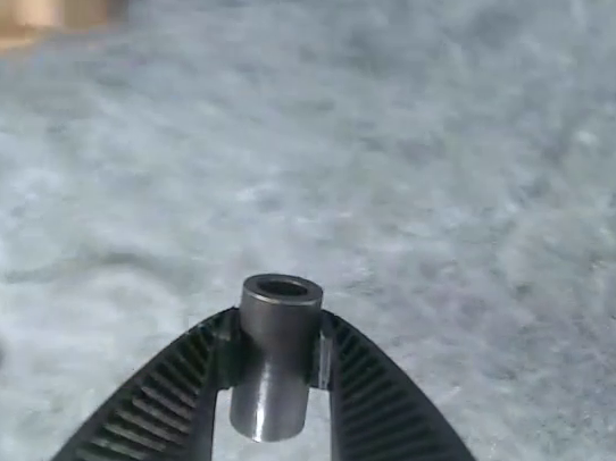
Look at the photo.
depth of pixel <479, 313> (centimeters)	16.1
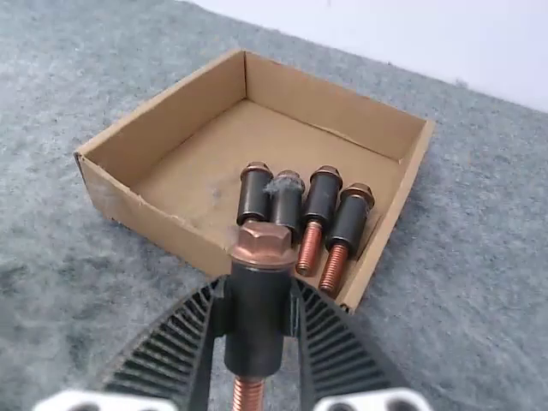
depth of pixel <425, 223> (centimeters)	24.0
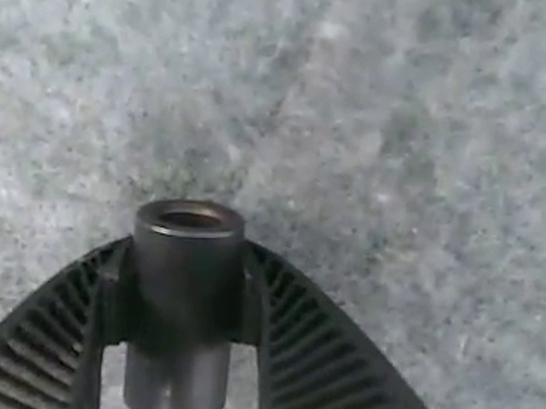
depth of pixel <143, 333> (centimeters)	11.1
